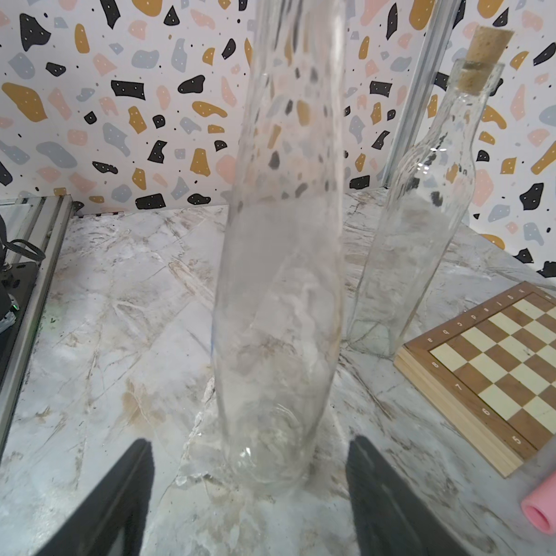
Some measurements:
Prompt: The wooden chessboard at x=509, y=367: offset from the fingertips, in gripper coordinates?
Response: 9.9 inches right; 4.8 inches down; 6.9 inches forward

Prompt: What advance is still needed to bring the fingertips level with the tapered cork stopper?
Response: approx. 6.9 inches

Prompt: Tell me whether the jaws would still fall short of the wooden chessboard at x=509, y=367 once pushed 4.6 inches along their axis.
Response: yes

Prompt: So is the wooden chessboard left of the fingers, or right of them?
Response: right

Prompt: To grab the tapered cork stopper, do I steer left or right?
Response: right

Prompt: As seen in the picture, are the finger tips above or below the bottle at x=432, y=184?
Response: below

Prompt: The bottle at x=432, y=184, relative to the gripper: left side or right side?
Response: right

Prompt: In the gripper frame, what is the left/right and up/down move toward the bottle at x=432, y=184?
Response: 5.4 inches right; 1.6 inches up

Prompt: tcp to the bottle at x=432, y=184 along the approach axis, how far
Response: approx. 7.2 inches

